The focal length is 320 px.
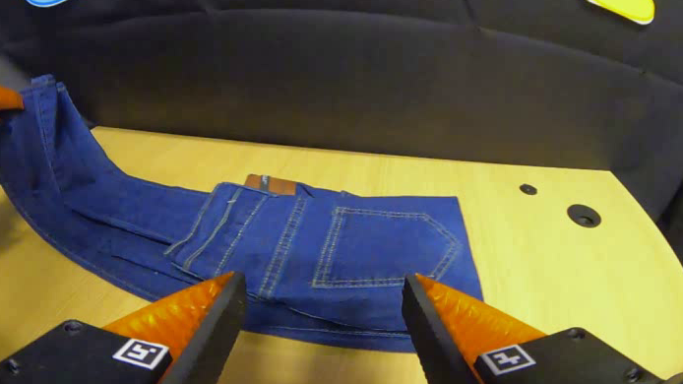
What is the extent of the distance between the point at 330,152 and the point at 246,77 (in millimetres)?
189

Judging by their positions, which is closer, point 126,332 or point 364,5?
point 126,332

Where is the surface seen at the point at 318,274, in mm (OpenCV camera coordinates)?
(-20, 83, 272)

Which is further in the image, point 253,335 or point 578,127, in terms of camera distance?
point 578,127

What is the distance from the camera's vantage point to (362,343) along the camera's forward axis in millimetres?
222

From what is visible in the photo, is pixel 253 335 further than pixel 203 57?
No

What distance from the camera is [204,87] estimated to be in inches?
17.39

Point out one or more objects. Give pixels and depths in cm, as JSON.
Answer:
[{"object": "jeans", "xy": [324, 261], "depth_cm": 28.5}, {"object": "desk", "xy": [560, 282], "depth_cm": 26.1}]

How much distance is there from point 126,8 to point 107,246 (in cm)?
40.2

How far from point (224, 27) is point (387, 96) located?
0.826 feet

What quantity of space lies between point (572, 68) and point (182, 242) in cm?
54.2

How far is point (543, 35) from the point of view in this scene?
292 mm

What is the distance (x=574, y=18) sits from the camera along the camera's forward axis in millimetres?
260

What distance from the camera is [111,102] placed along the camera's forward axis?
50.3 cm

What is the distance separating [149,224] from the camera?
12.78 inches

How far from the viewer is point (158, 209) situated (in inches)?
13.55

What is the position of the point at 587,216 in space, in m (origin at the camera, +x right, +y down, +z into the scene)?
(0.338, 0.052, 0.339)

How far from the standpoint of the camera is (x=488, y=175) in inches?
17.34
